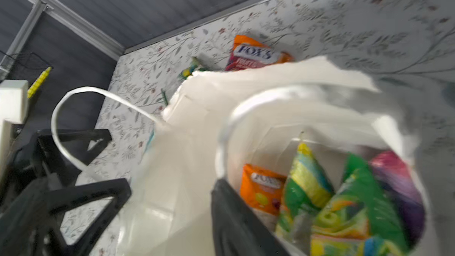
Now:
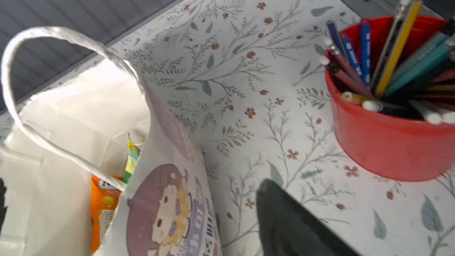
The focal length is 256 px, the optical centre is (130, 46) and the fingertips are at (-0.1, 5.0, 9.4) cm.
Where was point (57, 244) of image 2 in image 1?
[201, 225]
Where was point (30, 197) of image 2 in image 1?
[180, 172]
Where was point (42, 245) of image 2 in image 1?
[187, 222]
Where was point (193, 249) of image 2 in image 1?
out of view
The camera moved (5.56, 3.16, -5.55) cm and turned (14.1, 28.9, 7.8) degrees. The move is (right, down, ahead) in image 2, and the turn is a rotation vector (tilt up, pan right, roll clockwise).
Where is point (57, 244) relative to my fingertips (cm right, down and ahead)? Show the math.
Same point in image 1: (201, 225)
Lens distortion: small
Without the rotation = (201, 225) rotated by (-14.1, -28.9, -7.8) degrees = (103, 325)
Shift in y = 325 - 244 = 81 px
Pixels from centre = 325 - 46 = 279 px
Depth = (focal length * move down - pixels from centre * move ahead) / shift = (256 * 3.16 - 279 * (-5.55)) / 81 = (808.96 - (-1548.45)) / 81 = 2357.41 / 81 = 29.1 cm
Right of the camera ≈ -8.2 cm
Down from the camera ≈ 21.1 cm
Offset = (right, down, depth) - fingertips = (-8.2, 21.1, 29.1) - (-0.1, 5.0, 9.4) = (-8.1, 16.1, 19.7) cm
Between the fingers? no
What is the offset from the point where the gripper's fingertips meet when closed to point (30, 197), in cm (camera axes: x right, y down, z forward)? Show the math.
Same point in image 1: (180, 172)
Lens distortion: small
Without the rotation = (180, 172) rotated by (-14.1, -28.9, -7.8) degrees = (70, 266)
Shift in y = 266 - 197 = 69 px
Pixels from centre = 266 - 46 = 220 px
Depth = (focal length * move down - pixels from centre * move ahead) / shift = (256 * 3.16 - 220 * (-5.55)) / 69 = (808.96 - (-1221)) / 69 = 2029.96 / 69 = 29.4 cm
Right of the camera ≈ -11.4 cm
Down from the camera ≈ 16.2 cm
Offset = (right, down, depth) - fingertips = (-11.4, 16.2, 29.4) - (-0.1, 5.0, 9.4) = (-11.3, 11.2, 20.0) cm
Between the fingers? no
